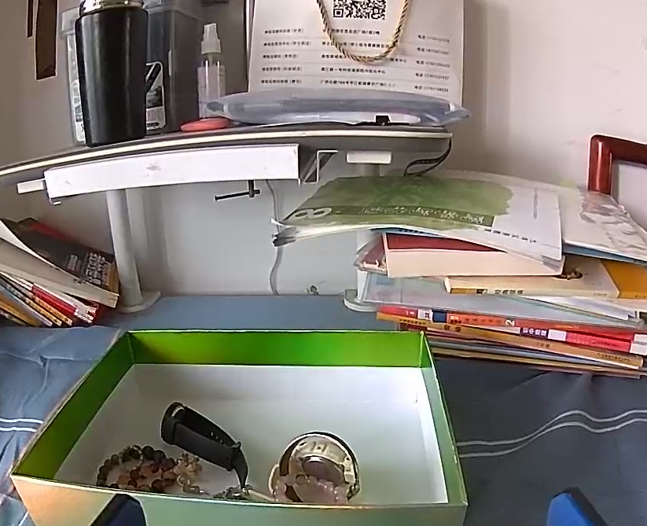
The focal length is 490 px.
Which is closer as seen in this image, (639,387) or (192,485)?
(192,485)

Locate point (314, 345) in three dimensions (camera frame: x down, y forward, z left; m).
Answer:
(0.072, 0.419, 0.008)

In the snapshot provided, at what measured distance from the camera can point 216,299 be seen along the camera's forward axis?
71.5 centimetres

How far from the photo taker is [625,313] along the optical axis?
0.411 meters

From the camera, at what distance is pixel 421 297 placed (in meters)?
0.465

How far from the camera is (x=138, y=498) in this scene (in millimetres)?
228

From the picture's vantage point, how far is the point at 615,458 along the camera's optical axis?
1.079 ft

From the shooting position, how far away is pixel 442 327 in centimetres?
47.7

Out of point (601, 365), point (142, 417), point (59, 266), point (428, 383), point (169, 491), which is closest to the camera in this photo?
point (169, 491)

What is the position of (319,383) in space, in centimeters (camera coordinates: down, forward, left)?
(10.8, 42.8, 0.4)

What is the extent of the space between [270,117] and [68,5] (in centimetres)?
49.7

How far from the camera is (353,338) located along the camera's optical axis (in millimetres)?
416

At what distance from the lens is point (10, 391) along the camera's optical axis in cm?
46.3

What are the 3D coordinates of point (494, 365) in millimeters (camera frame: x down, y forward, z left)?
(101, 466, -176)

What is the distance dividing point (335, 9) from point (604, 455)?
1.723 feet

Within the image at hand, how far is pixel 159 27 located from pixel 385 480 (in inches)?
20.34

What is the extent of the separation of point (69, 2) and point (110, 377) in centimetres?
61.6

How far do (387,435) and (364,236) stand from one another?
0.991ft

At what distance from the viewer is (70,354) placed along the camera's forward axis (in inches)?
21.10

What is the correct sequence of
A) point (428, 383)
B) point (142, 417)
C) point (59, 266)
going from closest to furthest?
point (428, 383) < point (142, 417) < point (59, 266)

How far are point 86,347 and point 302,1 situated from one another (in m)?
0.482

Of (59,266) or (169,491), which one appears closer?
(169,491)
